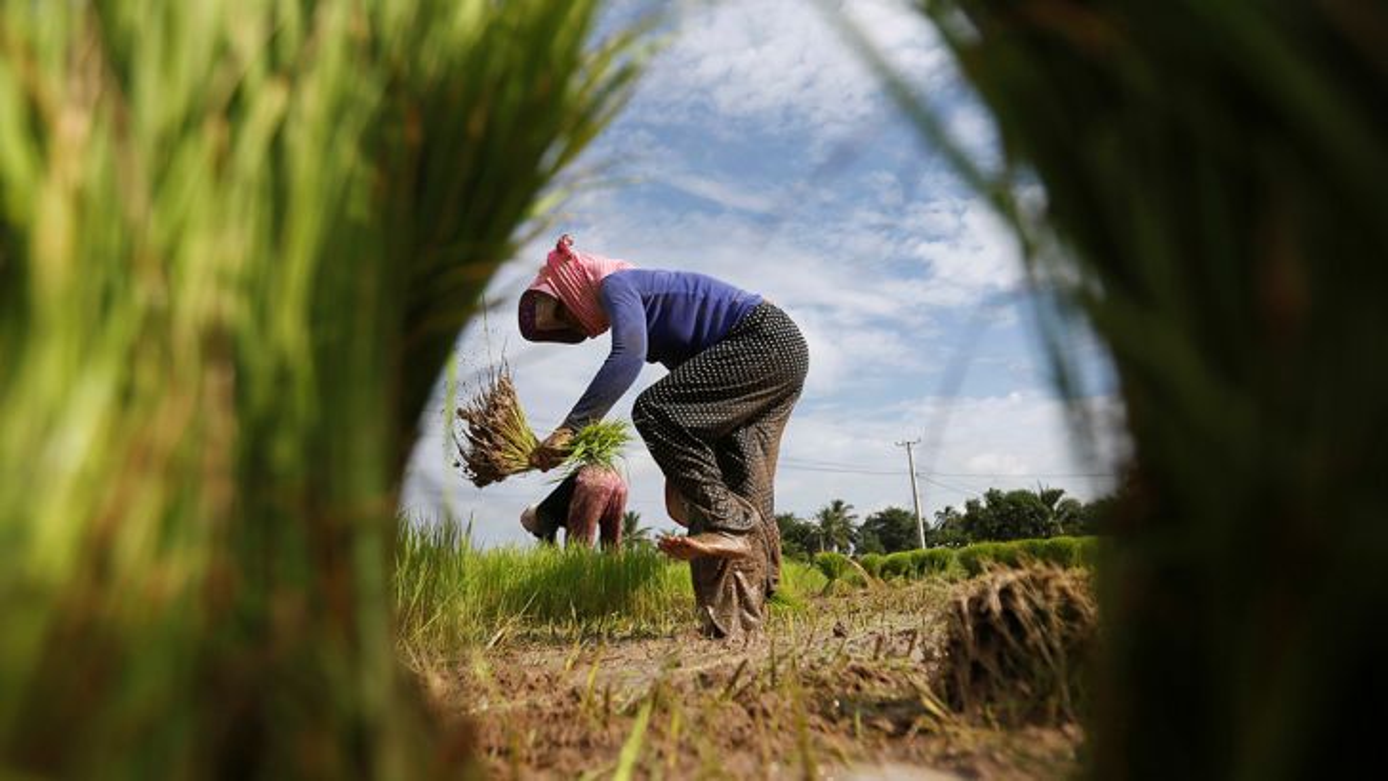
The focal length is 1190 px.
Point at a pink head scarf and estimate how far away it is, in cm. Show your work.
Pixel: (569, 290)
Edge pixels: (538, 340), (591, 256)
Span in the image = sqrt((591 - 538)^2 + (340 - 256)^2) = 99 px
True span ≈ 27.4 cm
Distance = focal length * true span / span in the image = 1190 * 27.4 / 99 = 329.4 cm
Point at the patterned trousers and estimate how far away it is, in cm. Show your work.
Pixel: (731, 454)
Edge pixels: (723, 633), (757, 305)
Span in the image = sqrt((757 - 723)^2 + (633 - 305)^2) = 330 px
True span ≈ 88.6 cm
Distance = focal length * true span / span in the image = 1190 * 88.6 / 330 = 319.5 cm
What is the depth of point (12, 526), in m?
1.024
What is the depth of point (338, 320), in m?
1.124
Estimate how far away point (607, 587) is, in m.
4.160
